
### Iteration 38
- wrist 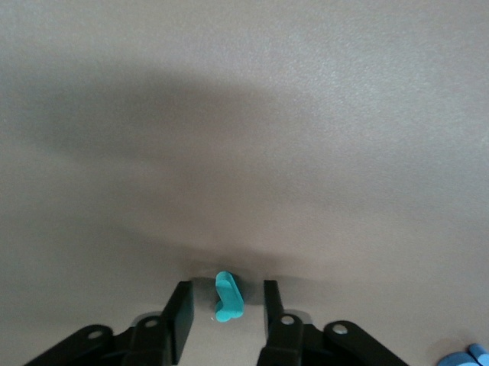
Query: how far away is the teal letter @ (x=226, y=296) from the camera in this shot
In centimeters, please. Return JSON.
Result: {"result_cm": 16.2}

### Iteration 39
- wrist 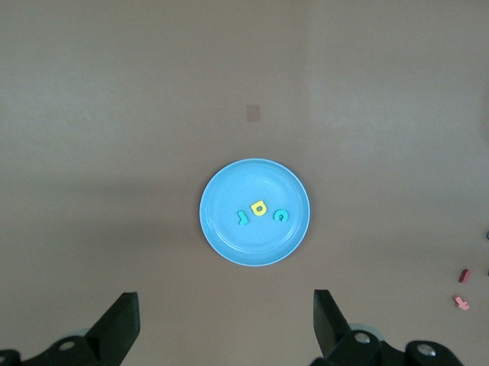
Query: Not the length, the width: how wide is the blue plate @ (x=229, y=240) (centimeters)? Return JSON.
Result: {"result_cm": 19.9}
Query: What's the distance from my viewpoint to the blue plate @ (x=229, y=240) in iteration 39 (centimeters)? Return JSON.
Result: {"result_cm": 55.6}
